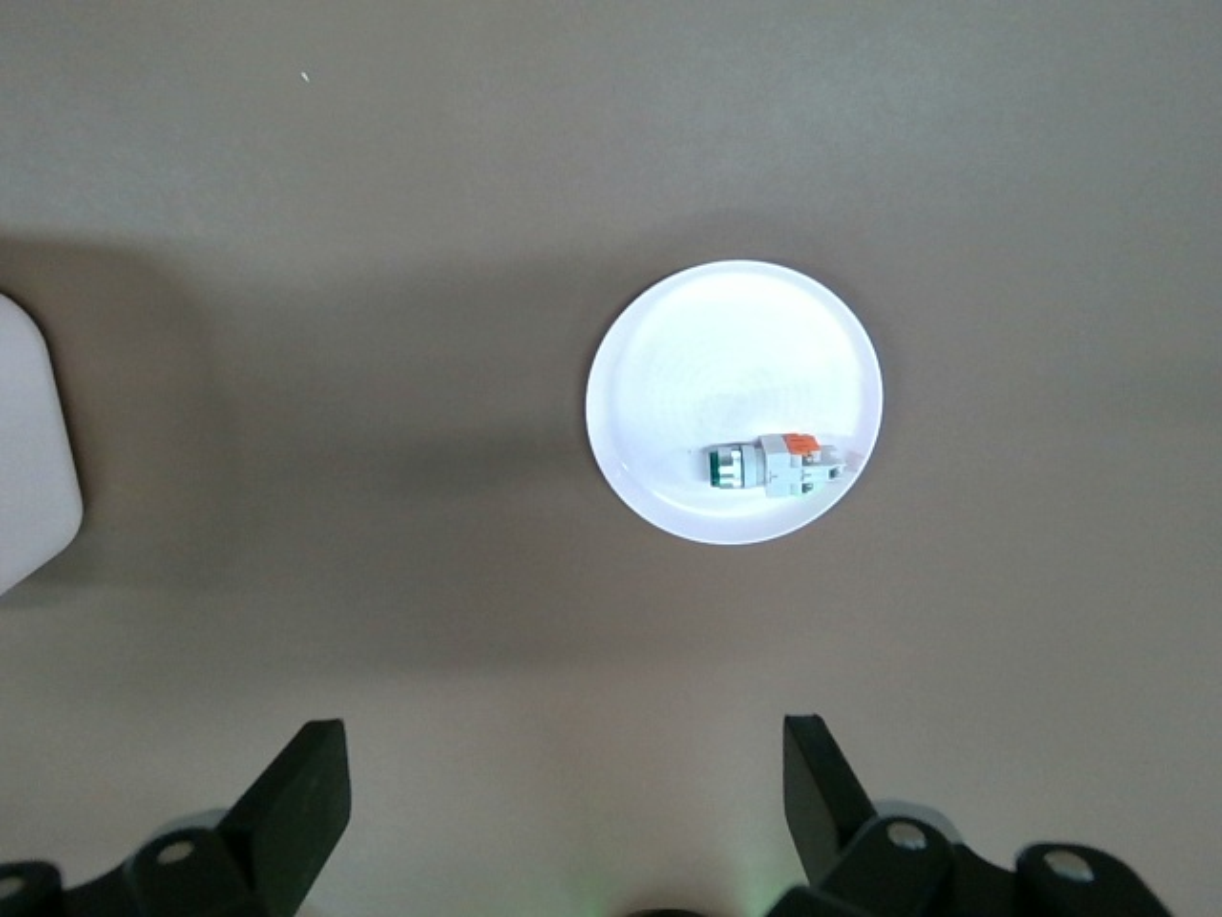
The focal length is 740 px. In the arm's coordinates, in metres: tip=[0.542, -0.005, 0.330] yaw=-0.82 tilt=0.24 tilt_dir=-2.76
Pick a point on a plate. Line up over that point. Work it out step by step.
Plate: pixel (736, 352)
Where the gripper would land: (638, 383)
Error right in the image ≈ 0.061 m
Error up in the image ≈ 0.021 m
Image right, in the arm's axes = (cos(yaw), sin(yaw)) = (cos(-0.82), sin(-0.82)) = (0.682, -0.731)
Image up, in the arm's axes = (-sin(yaw), cos(yaw)) = (0.731, 0.682)
Move = error right × image right + error up × image up = 0.061 × (0.682, -0.731) + 0.021 × (0.731, 0.682) = (0.057, -0.030) m
Goal = tip + move = (0.542, -0.005) + (0.057, -0.030) = (0.599, -0.035) m
Length of the move = √(0.057² + (-0.030)²) = 0.064 m
Lined up before the move (within 0.02 m)? 0.064 ≥ 0.02, so no
